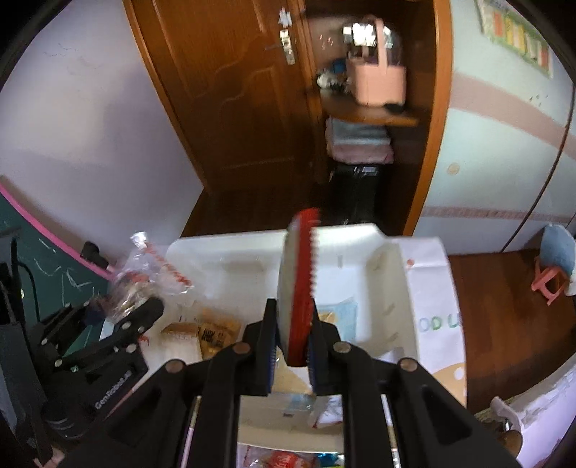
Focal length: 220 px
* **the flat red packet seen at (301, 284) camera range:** 9.2 centimeters
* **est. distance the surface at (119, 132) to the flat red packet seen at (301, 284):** 118.5 centimeters
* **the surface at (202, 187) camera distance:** 152.5 centimeters
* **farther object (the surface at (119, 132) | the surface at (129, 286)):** the surface at (119, 132)
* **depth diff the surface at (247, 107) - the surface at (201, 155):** -28.0 centimeters
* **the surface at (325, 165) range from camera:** 131.8 centimeters
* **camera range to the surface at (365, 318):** 27.3 centimeters
